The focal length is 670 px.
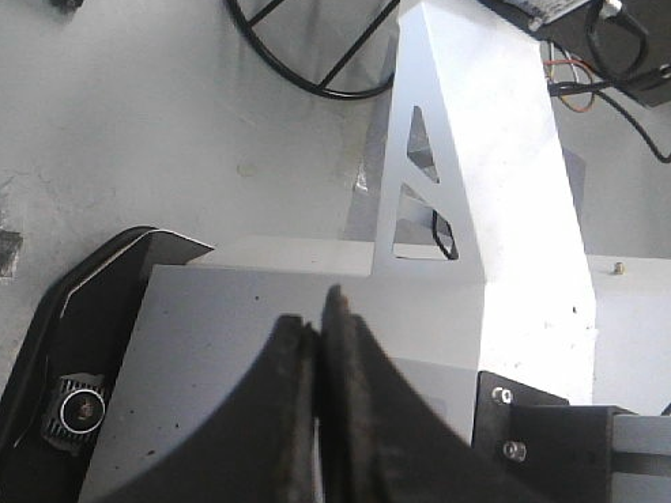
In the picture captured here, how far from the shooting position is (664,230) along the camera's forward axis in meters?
1.940

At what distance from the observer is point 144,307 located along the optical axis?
831 millimetres

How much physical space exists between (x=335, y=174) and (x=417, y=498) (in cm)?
123.7

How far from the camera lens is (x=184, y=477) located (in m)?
0.069

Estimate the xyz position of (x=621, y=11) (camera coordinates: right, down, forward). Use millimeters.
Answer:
(196, -165, 456)

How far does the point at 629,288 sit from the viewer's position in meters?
0.573

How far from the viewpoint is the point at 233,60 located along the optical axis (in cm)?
120.4

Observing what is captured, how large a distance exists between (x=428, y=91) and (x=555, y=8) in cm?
9.8

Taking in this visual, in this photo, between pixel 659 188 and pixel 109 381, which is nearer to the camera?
pixel 109 381

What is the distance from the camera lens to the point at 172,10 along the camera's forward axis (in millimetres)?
1150

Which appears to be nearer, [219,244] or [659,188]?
[219,244]

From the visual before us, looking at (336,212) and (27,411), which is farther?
(336,212)

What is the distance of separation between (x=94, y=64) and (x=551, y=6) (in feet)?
2.711

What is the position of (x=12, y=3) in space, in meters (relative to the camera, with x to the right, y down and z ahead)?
(-0.488, -0.376, 0.990)

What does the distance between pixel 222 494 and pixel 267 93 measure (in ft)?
3.997

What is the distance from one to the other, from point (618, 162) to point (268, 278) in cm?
148.3

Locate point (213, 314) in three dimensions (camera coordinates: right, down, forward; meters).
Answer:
(-0.132, 0.068, 0.723)

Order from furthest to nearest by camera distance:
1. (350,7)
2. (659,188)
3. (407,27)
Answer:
(659,188) → (350,7) → (407,27)

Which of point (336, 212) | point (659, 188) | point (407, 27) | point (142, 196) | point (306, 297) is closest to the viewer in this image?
point (407, 27)

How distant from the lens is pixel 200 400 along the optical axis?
67.8 centimetres

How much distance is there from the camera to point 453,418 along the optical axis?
14.46 inches

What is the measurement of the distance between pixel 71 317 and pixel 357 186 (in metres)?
0.636

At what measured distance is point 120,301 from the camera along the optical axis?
879 millimetres
